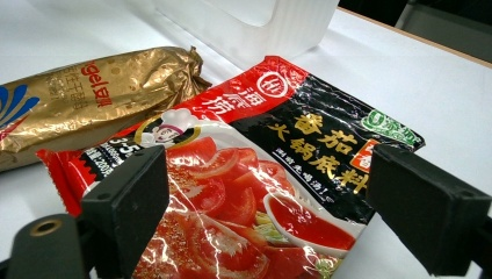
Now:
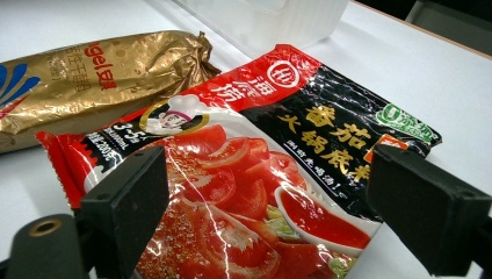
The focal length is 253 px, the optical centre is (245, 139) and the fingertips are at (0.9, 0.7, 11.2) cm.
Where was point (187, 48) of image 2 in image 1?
[178, 63]
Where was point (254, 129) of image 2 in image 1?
[243, 140]
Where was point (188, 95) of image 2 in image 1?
[180, 109]
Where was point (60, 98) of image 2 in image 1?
[59, 116]
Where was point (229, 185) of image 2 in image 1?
[219, 194]
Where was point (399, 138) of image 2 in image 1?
[384, 143]
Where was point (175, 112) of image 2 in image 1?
[168, 126]
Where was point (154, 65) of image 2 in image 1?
[148, 81]
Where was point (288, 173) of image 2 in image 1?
[276, 180]
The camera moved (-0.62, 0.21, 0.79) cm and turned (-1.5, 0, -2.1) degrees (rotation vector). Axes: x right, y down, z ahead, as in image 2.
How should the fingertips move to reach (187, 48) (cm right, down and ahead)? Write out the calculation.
Match in image 1: (178, 63)
Lens distortion: small
Without the rotation = (178, 63) rotated by (1.5, 0, 2.1) degrees = (180, 53)
Shift in x = 180 - 187 = -7 px, too small to triangulate
Estimated depth ≈ 18.8 cm
Right of the camera = (x - centre x) · depth / focal length = (187 - 245) · 18.8 / 253 = -4.3 cm
Down from the camera = (y - centre y) · depth / focal length = (48 - 139) · 18.8 / 253 = -6.8 cm
From the fingertips = (right, down, depth) - fingertips = (-4.3, -6.8, 18.8) - (0.9, 0.7, 11.2) = (-5.2, -7.5, 7.6) cm
If I closed now, would that point be between the fingertips? no
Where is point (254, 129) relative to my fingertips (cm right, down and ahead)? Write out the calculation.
Match in image 1: (243, 140)
Lens distortion: small
Without the rotation = (243, 140) rotated by (1.5, 0, 2.1) degrees = (243, 133)
Shift in x = 243 - 254 = -11 px
Pixels from centre = 243 - 245 = -2 px
Depth = (focal length · move right - pixels from centre · move ahead) / shift = (253 · (-0.62) - (-2) · 0.79) / (-11) = (-156.86 - (-1.58)) / (-11) = -155.28 / (-11) = 14.1 cm
Right of the camera = (x - centre x) · depth / focal length = (254 - 245) · 14.1 / 253 = 0.5 cm
Down from the camera = (y - centre y) · depth / focal length = (129 - 139) · 14.1 / 253 = -0.6 cm
From the fingertips = (right, down, depth) - fingertips = (0.5, -0.6, 14.1) - (0.9, 0.7, 11.2) = (-0.4, -1.3, 2.9) cm
If I closed now, would that point be between the fingertips? no
